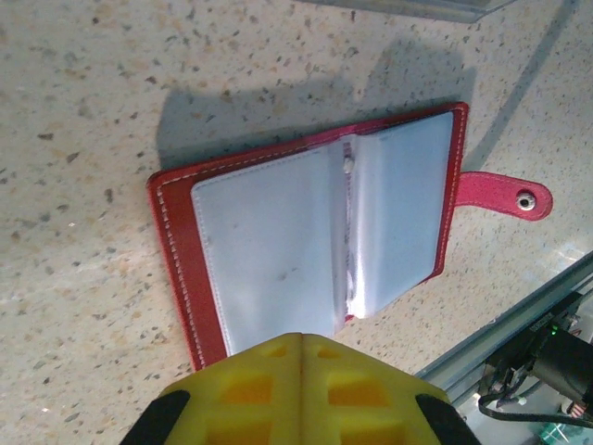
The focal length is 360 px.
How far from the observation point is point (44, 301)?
107mm

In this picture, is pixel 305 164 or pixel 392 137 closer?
pixel 305 164

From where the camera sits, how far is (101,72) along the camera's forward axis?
0.309 ft

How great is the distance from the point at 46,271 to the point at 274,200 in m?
0.07

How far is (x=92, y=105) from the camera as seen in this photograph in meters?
0.10

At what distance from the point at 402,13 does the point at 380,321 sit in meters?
0.16

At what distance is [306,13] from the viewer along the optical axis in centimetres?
12.0

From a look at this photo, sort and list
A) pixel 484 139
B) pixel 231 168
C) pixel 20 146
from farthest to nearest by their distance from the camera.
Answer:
pixel 484 139 > pixel 231 168 > pixel 20 146

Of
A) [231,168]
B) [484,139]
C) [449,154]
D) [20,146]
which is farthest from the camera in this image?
[484,139]

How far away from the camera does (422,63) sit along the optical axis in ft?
0.52

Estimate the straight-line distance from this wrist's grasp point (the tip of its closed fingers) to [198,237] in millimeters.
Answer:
51

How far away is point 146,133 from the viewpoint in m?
0.11

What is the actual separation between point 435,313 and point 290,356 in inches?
8.22

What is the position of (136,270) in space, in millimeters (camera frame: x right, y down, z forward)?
(-53, 16, 120)

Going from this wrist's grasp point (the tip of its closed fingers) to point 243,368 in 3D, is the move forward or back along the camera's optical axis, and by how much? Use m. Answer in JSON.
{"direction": "back", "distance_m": 0.021}

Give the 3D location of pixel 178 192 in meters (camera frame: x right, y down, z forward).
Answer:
(-0.036, -0.009, 0.110)

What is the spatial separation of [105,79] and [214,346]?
0.10 m

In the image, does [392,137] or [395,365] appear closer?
[392,137]

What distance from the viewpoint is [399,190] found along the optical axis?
166 mm

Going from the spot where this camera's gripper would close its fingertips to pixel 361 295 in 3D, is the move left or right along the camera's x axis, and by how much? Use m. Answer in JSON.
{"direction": "right", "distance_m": 0.031}

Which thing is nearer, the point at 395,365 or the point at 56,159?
the point at 56,159

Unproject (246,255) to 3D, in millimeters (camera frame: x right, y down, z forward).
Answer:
(-18, 12, 132)

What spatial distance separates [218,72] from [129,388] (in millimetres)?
118

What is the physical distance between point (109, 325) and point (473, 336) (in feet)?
0.99

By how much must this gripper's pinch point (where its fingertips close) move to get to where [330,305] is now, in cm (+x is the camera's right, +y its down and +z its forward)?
(1.4, 0.5, 7.5)

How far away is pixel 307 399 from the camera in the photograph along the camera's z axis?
0.06 metres

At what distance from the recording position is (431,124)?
0.540ft
